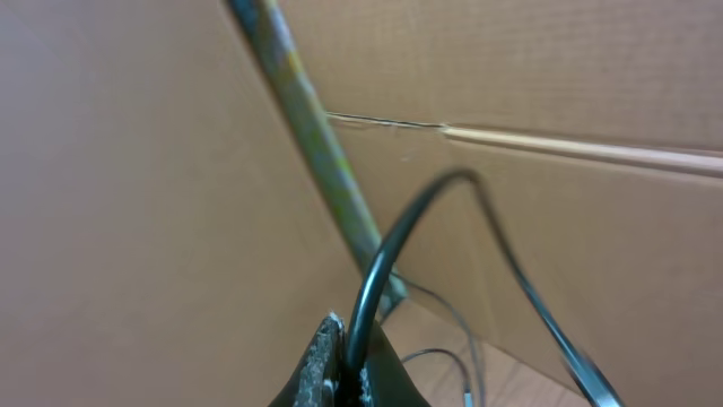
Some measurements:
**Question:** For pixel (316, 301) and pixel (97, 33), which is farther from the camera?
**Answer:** Pixel (316, 301)

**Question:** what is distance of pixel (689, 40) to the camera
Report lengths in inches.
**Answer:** 8.0 inches

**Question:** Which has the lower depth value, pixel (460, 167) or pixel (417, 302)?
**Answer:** Pixel (460, 167)

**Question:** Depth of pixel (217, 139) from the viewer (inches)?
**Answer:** 17.8 inches

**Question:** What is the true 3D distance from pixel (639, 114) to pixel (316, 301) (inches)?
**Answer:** 20.2 inches

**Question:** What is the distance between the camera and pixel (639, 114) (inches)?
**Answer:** 9.6 inches

